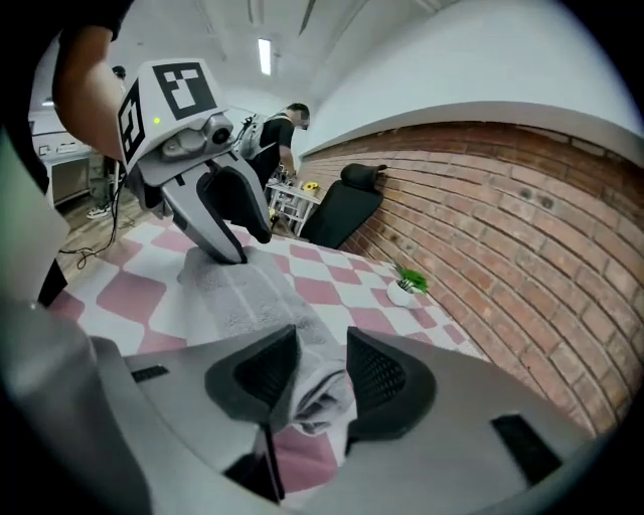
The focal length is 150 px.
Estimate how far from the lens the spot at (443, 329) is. Somewhere near 29.9 centimeters.
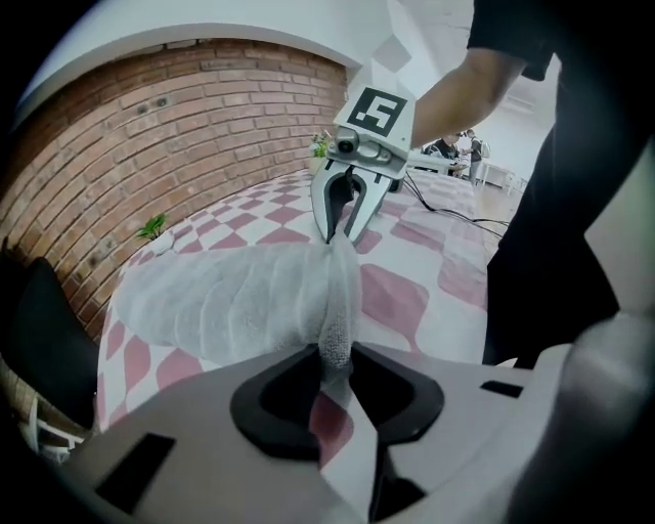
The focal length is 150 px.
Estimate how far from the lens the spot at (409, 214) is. Somewhere near 28.0 centimeters.
